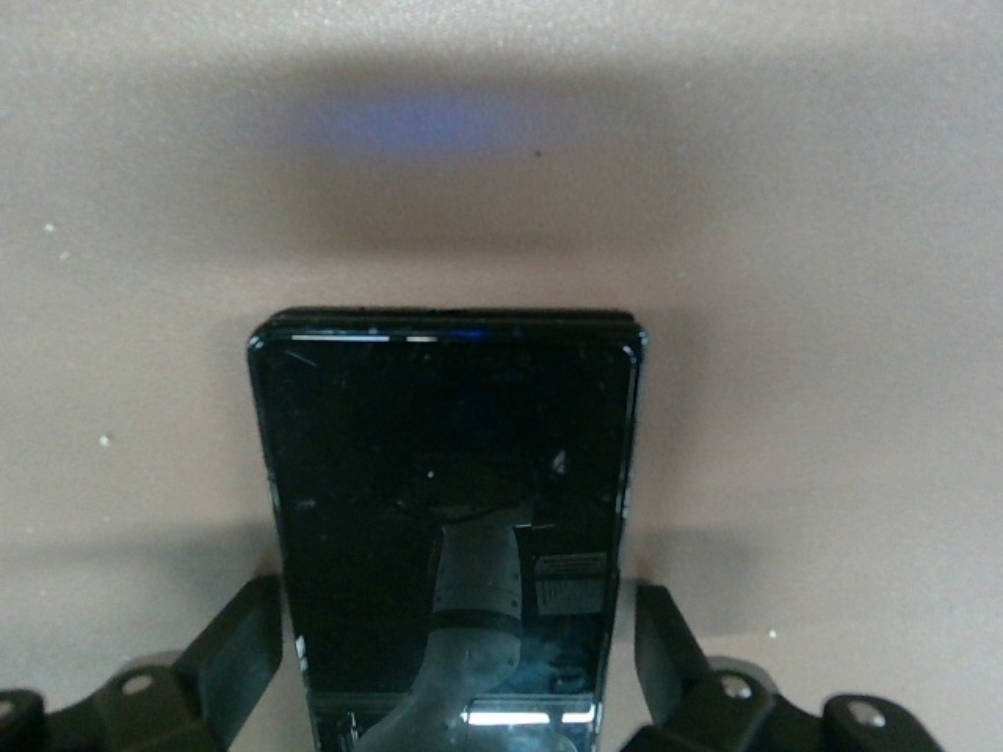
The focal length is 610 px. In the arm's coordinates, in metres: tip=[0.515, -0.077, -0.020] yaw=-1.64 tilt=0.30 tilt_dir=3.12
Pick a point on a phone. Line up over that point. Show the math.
Phone: at (447, 447)
Where the gripper would land: (465, 599)
Offset right in the picture ≈ 0.000 m
Offset up in the picture ≈ 0.062 m
Picture right, in the arm's axes = (cos(yaw), sin(yaw)) = (cos(-1.64), sin(-1.64)) = (-0.069, -0.998)
Picture up, in the arm's axes = (-sin(yaw), cos(yaw)) = (0.998, -0.069)
Move = offset right × picture right + offset up × picture up = 0.000 × (-0.069, -0.998) + 0.062 × (0.998, -0.069) = (0.062, -0.004) m
Goal = tip + move = (0.515, -0.077) + (0.062, -0.004) = (0.577, -0.081) m
Length of the move = √(0.062² + (-0.004)²) = 0.062 m
Lined up to begin with (within 0.02 m)? 0.062 ≥ 0.02, so no
